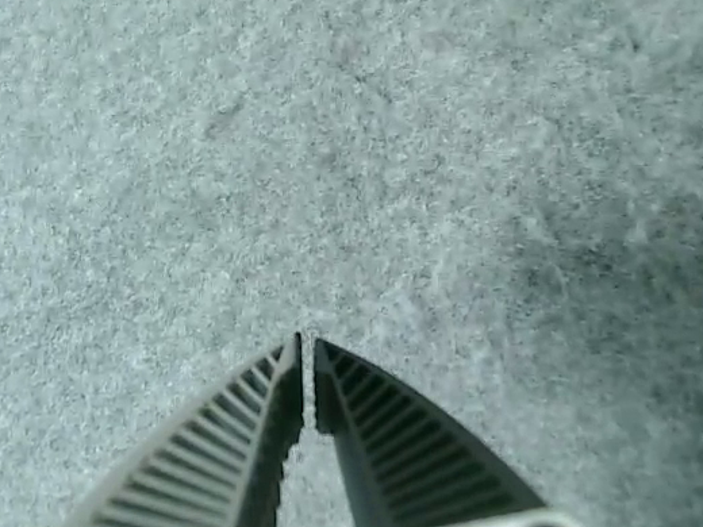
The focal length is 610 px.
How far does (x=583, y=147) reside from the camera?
0.201 meters

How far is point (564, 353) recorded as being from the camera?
19.0 cm

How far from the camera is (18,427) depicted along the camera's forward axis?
30.7 centimetres

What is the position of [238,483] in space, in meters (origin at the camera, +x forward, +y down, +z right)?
(0.088, 0.031, -0.016)

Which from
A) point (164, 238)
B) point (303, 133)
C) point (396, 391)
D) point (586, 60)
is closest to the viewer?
point (396, 391)

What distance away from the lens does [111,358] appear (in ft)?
0.937

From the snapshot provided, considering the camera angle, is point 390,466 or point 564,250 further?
point 564,250

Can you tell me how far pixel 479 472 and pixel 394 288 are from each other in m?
0.135

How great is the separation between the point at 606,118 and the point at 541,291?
61 mm

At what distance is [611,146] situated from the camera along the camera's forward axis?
0.197 metres

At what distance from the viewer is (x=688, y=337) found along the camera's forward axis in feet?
0.578

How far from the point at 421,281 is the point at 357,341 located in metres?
0.033

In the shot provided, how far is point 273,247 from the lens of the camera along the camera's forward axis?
25.3 cm

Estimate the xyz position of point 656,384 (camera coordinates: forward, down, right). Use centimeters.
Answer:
(17.7, 3.5, 8.8)

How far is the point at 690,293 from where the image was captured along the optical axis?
0.585ft

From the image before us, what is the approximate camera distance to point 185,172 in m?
0.285

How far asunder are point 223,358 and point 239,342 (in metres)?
0.010

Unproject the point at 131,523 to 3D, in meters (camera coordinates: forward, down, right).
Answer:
(0.080, 0.034, -0.028)

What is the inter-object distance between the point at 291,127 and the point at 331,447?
5.19 inches

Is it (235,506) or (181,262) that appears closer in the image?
(235,506)

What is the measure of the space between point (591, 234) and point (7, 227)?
0.309 metres

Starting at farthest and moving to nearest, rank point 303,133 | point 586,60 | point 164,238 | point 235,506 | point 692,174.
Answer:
point 164,238 → point 303,133 → point 586,60 → point 692,174 → point 235,506

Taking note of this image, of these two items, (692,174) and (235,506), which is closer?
(235,506)
